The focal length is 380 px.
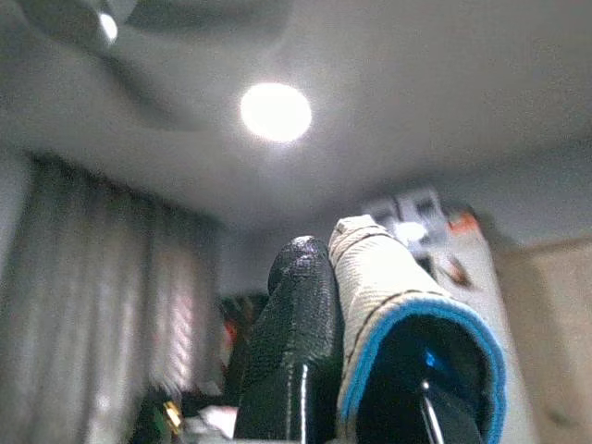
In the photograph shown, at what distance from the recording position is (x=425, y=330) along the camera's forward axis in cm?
6.0

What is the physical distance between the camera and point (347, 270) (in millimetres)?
74

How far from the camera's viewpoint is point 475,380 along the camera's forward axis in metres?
0.06

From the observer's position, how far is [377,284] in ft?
0.21

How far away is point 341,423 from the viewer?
0.189 ft

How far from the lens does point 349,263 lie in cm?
7.7

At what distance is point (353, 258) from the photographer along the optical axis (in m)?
0.08

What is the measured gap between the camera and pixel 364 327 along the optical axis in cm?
5.9

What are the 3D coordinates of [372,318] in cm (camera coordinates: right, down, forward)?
(1.2, 1.5, 5.8)

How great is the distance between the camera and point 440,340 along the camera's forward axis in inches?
2.37

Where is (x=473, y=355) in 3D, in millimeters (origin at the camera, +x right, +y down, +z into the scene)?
(29, 22, 60)
